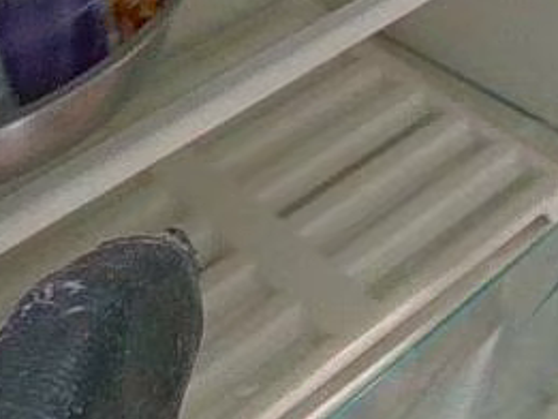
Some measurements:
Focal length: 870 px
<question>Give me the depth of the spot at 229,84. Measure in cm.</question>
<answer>27.7 cm, roughly.</answer>
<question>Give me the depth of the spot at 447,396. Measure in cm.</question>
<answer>47.7 cm, roughly.</answer>
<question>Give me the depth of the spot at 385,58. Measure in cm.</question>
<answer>52.2 cm, roughly.</answer>
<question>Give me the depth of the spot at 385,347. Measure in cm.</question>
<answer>39.5 cm, roughly.</answer>
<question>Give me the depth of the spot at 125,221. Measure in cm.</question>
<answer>45.6 cm, roughly.</answer>
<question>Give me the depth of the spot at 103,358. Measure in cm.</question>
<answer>7.1 cm, roughly.</answer>
